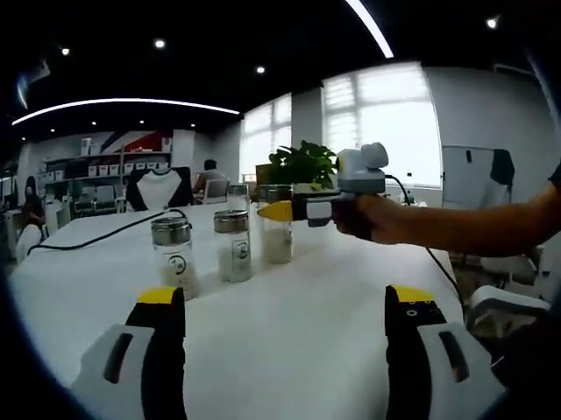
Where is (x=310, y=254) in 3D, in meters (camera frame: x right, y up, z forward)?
(0.045, -0.082, 0.325)

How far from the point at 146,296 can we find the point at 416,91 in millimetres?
2810

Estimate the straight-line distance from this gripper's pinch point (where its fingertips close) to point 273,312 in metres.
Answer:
0.07

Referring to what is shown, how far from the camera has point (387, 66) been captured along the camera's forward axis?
1740 mm

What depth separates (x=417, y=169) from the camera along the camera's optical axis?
5.919 ft

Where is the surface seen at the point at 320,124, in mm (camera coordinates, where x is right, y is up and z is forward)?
(538, 1322, 2651)

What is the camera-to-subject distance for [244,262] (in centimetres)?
22.3

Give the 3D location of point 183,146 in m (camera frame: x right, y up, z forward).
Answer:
(-2.847, 1.731, 4.349)

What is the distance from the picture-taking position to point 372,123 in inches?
83.35

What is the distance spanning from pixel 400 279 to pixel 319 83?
10.640ft

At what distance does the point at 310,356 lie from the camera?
0.10 m

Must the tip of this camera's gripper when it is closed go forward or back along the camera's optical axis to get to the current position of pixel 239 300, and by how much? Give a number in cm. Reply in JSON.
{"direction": "forward", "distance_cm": 5.5}

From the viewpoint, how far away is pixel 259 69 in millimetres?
2246

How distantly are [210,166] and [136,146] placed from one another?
287.3 centimetres

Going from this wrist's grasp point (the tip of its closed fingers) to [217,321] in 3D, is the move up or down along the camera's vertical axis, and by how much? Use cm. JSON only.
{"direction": "down", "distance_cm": 5.5}

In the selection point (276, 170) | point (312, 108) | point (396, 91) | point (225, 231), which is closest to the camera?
point (225, 231)

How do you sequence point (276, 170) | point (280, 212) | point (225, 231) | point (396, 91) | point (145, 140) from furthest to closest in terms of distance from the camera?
point (145, 140), point (396, 91), point (276, 170), point (280, 212), point (225, 231)

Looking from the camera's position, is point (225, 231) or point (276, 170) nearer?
point (225, 231)

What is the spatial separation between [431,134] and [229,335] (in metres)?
2.54

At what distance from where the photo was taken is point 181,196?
100.4 centimetres

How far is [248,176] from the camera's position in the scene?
3.97 m

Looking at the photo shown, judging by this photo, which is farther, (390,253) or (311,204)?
(390,253)

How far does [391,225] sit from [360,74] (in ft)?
9.59

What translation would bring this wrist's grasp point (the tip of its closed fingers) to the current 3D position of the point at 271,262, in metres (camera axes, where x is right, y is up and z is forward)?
(-0.021, -0.036, 0.161)

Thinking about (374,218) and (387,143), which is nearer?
(374,218)

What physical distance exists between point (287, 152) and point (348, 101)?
6.844ft

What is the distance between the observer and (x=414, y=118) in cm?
170.5
